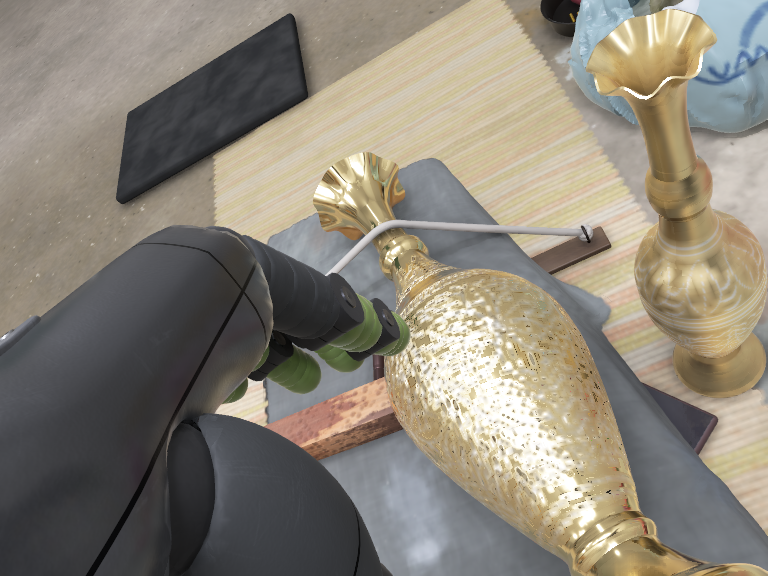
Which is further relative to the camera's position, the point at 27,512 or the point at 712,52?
the point at 712,52

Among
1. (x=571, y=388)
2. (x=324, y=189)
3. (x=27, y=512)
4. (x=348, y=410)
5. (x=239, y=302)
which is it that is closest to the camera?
(x=27, y=512)

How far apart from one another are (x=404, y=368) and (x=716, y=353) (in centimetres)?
24.1

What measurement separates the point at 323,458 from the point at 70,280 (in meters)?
0.744

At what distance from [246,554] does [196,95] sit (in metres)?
1.283

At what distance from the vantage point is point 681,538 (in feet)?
1.475

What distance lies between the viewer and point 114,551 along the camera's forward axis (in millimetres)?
76

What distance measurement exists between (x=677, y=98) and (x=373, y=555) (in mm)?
312

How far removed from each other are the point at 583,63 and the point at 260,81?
0.625m

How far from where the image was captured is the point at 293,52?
46.69 inches

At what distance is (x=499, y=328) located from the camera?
0.439 m

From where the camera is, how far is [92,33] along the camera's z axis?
1787mm

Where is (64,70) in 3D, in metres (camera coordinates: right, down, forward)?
(-0.807, -0.549, 1.735)

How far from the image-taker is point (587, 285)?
686 mm

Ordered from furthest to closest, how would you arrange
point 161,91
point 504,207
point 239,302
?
point 161,91, point 504,207, point 239,302

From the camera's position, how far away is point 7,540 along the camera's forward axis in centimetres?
6.9

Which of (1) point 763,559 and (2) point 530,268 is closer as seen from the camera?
(1) point 763,559

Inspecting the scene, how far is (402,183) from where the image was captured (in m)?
0.769

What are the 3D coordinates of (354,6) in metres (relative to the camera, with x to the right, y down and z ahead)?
(-0.052, -0.499, 1.217)

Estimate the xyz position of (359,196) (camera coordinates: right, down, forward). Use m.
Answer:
(-0.024, -0.089, 0.671)

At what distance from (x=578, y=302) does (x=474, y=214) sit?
0.440ft

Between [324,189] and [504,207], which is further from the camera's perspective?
[504,207]

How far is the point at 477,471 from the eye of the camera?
1.382 feet
